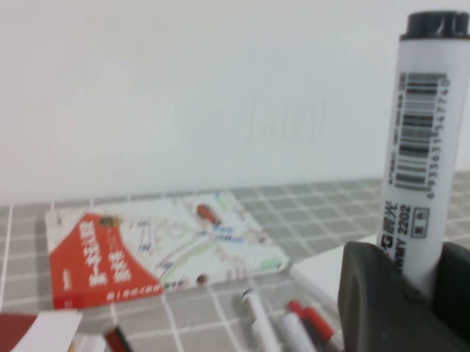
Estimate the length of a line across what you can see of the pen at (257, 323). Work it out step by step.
Physical span ≈ 1.7 cm
Edges: (250, 326), (268, 319)
Span in pixels = sqrt((268 - 250)^2 + (326 - 319)^2) = 19 px
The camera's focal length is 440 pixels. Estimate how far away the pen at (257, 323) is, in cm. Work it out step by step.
Depth = focal length * physical span / span in pixels = 440 * 1.7 / 19 = 39.4 cm
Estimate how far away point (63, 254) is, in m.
0.461
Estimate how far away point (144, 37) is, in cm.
55.7
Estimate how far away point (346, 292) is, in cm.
10.9
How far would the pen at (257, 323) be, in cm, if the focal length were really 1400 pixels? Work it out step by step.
Depth = focal length * physical span / span in pixels = 1400 * 1.7 / 19 = 125.3 cm
